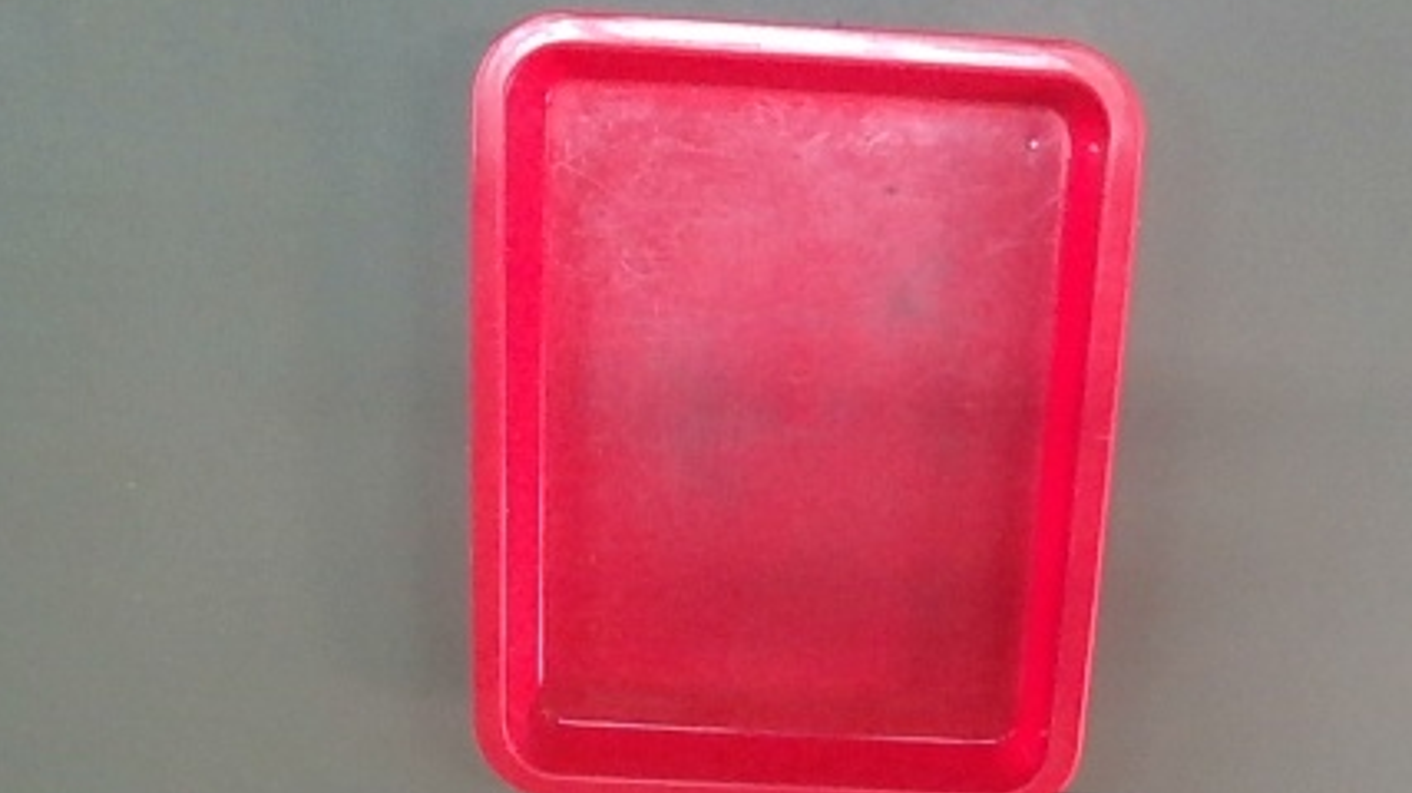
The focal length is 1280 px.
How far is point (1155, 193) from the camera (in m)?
0.54
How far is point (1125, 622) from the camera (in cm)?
57.9
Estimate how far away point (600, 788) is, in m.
0.56
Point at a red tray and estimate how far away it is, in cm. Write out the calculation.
Pixel: (801, 272)
Edges: (475, 402), (1113, 435)
Span in the image = sqrt((1113 - 475)**2 + (435 - 402)**2) = 639 px
Physical span ~ 26.4 cm
Depth = focal length * physical span / span in the image = 1280 * 26.4 / 639 = 52.9 cm
